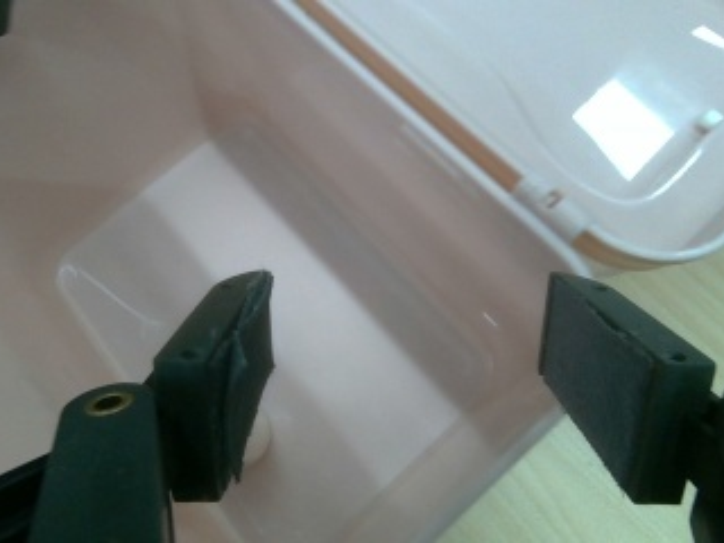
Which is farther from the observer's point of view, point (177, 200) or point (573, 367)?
point (177, 200)

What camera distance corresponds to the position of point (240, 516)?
23.1 cm

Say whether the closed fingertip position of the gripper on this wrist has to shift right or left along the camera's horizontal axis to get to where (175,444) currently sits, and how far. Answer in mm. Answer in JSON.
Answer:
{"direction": "left", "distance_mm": 35}

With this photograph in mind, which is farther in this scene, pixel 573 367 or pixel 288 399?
pixel 288 399

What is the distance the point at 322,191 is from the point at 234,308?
19.3 centimetres

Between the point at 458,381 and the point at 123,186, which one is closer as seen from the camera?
the point at 458,381

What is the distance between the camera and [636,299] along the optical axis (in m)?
0.241

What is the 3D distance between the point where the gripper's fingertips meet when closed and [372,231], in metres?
0.149

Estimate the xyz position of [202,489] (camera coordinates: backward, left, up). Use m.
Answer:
(-0.071, 0.023, -0.032)

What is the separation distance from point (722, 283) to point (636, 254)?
163mm

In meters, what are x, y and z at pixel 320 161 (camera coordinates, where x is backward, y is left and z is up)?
(-0.255, 0.022, 0.057)

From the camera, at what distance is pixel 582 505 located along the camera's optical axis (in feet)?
0.722

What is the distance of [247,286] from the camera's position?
9.1 centimetres

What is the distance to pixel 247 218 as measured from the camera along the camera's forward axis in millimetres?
271

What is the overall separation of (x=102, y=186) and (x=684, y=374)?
0.881 ft

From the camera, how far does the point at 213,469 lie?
70mm

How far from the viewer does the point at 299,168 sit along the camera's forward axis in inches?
10.77

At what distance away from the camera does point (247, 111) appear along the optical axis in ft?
0.898

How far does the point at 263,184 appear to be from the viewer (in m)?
0.275

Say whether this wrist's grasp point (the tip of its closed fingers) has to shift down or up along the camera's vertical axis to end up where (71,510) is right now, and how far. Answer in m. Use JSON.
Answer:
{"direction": "down", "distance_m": 0.018}

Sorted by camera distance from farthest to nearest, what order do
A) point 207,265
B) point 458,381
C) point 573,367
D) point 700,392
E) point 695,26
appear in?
point 207,265 > point 458,381 > point 695,26 > point 573,367 > point 700,392

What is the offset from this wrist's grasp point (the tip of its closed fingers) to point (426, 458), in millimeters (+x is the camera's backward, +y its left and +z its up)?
(-117, -21, -81)

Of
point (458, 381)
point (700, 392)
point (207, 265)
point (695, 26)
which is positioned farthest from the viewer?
point (207, 265)

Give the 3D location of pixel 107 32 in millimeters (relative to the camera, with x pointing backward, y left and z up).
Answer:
(-203, 106, 100)

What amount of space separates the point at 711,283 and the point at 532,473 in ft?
0.422

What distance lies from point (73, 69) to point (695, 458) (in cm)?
24.3
